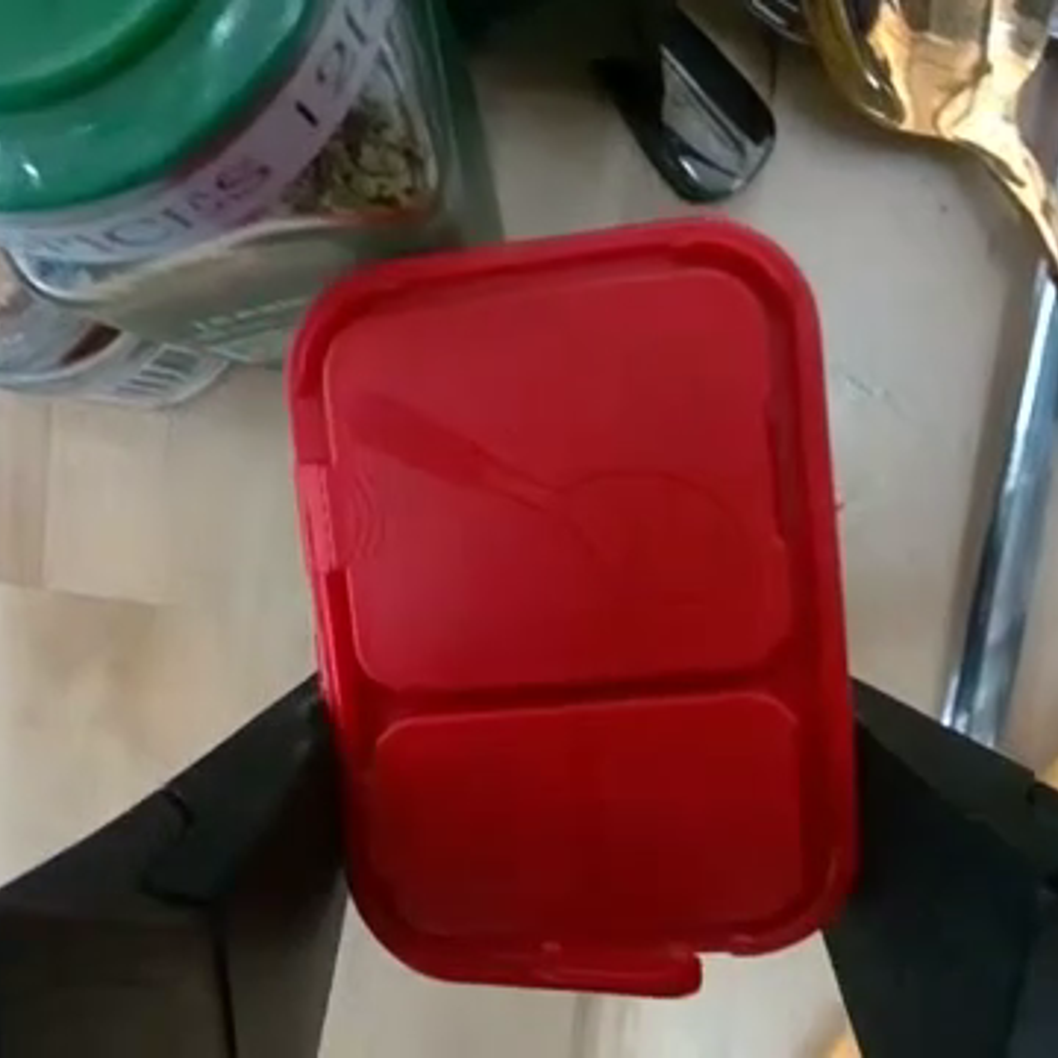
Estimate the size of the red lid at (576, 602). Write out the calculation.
Physical span ≈ 6.6 cm
Edges: (541, 242), (615, 987)
Span in the image = √((615 - 541)² + (987 - 242)²) = 749 px
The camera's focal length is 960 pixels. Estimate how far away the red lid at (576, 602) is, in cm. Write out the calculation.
Depth = focal length × physical span / span in the image = 960 × 6.6 / 749 = 8.5 cm
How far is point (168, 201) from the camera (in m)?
0.062
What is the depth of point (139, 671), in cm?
17.4
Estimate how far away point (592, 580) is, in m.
0.083
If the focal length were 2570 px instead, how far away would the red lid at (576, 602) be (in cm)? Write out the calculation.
Depth = focal length × physical span / span in the image = 2570 × 6.6 / 749 = 22.6 cm
